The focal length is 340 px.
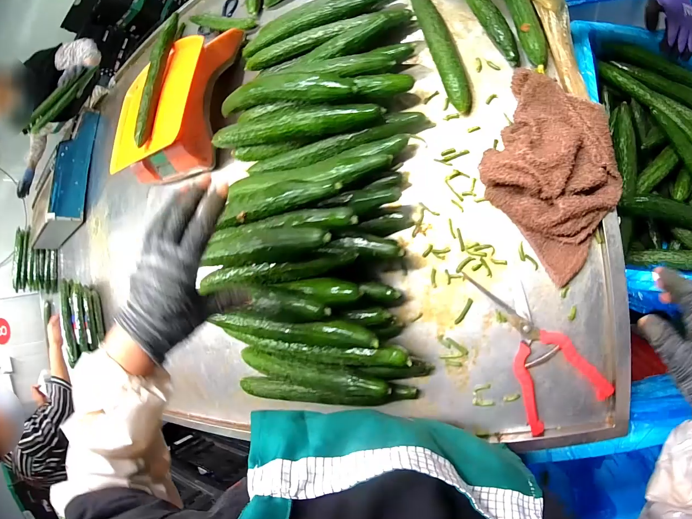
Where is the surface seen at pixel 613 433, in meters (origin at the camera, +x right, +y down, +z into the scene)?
(0.304, 0.205, 0.266)

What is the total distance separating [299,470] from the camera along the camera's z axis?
0.189m

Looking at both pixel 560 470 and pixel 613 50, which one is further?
pixel 560 470

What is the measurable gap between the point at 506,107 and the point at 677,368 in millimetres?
339

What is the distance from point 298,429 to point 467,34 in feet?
1.617

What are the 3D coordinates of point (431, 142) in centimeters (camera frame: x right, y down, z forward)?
(10.0, -14.7, 39.4)

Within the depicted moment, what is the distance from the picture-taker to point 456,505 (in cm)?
17.7

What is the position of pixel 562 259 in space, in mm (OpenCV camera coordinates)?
(228, -3, 308)

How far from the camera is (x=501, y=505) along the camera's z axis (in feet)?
0.568

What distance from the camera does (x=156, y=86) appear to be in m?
0.488

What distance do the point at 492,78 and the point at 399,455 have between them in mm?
418

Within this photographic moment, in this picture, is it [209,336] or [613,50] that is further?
[209,336]

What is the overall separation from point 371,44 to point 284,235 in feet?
0.937

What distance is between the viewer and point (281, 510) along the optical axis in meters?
0.156

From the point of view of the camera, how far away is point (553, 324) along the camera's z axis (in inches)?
12.63

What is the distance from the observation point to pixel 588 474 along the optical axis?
40.8cm

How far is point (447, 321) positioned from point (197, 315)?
27.2 centimetres

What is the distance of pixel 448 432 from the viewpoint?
25.7 centimetres

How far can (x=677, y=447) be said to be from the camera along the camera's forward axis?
16.2 cm

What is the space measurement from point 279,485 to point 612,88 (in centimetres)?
67.7
